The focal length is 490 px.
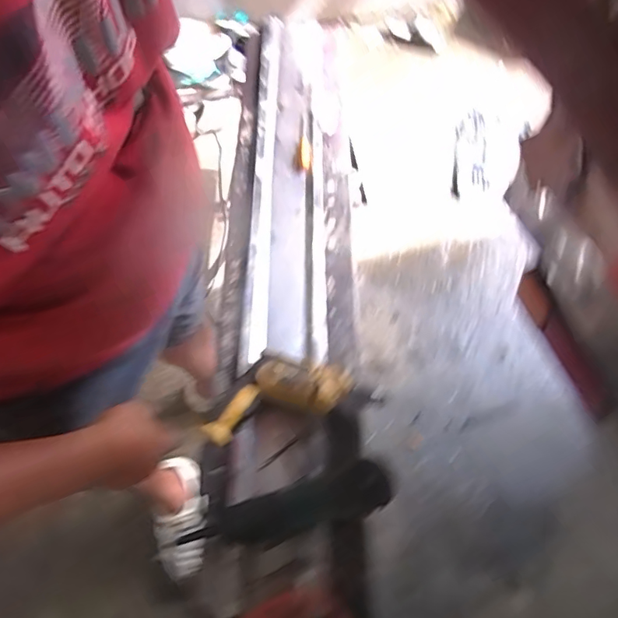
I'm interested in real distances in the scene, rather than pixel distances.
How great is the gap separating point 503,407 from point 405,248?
0.596 meters

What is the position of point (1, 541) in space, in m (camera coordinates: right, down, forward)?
(-0.769, 0.582, 1.227)

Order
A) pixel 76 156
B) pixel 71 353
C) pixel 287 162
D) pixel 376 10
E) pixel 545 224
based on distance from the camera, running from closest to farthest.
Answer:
pixel 76 156 < pixel 71 353 < pixel 545 224 < pixel 287 162 < pixel 376 10

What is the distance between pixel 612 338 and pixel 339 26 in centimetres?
189.4

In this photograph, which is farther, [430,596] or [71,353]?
[430,596]

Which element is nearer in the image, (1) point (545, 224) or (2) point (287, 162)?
(1) point (545, 224)

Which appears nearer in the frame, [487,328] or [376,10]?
[487,328]

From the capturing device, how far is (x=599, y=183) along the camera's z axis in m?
0.499

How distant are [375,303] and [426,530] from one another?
645mm

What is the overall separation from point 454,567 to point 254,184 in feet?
3.440

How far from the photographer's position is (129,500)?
51.94 inches

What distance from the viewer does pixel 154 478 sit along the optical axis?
1174 millimetres

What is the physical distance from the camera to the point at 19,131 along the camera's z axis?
0.795 feet

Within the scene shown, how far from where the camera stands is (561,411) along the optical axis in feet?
4.262

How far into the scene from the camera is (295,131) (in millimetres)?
1148

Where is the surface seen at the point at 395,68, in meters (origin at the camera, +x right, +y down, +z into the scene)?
(0.354, -0.980, 2.000)

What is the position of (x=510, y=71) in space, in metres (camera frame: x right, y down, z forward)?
(0.746, -0.875, 1.808)

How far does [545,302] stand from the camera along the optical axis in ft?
2.309

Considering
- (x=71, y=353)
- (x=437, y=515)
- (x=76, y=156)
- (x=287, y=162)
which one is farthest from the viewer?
(x=437, y=515)

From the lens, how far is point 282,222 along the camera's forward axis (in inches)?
41.13

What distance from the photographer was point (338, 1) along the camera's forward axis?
1.990 m

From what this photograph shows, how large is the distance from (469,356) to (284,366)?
795mm

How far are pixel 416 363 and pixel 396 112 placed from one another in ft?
3.649
